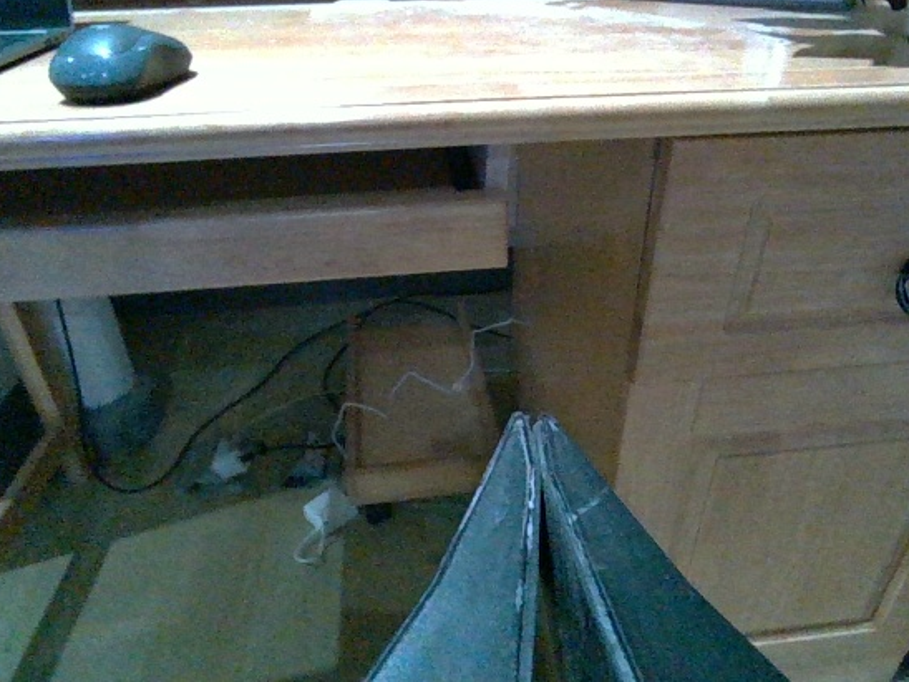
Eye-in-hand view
(1) How far does the mouse extend at its longest?
Solution: The true length of the mouse, not its pixel size, is 79mm.
(2) What's the range from the camera to the mouse?
Solution: Measured from the camera, the mouse is 363mm away.
(3) distance from camera to the desk leg at (29, 324)?
Solution: The desk leg at (29, 324) appears at a camera distance of 991mm.
